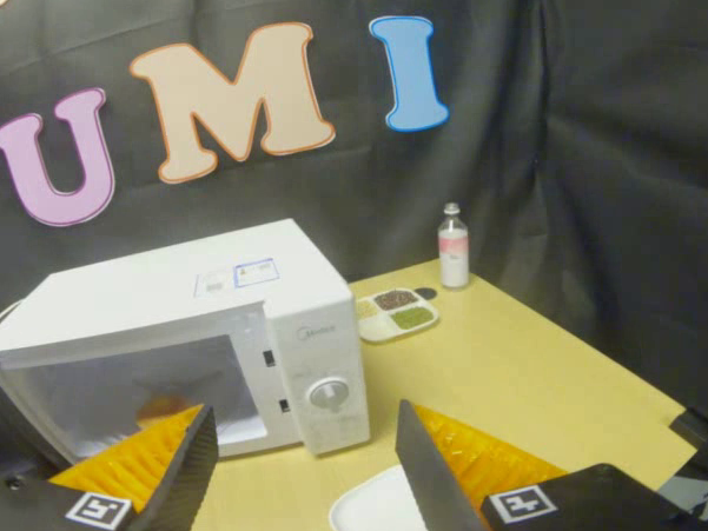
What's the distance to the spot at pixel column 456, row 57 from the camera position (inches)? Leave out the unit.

27.8

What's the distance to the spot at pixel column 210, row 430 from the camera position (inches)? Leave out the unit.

4.9

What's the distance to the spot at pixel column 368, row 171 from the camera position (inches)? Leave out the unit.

29.9

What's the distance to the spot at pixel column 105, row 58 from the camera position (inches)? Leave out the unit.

19.7

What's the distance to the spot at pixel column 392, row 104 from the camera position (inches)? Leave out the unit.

28.1

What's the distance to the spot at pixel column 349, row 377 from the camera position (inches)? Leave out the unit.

14.1

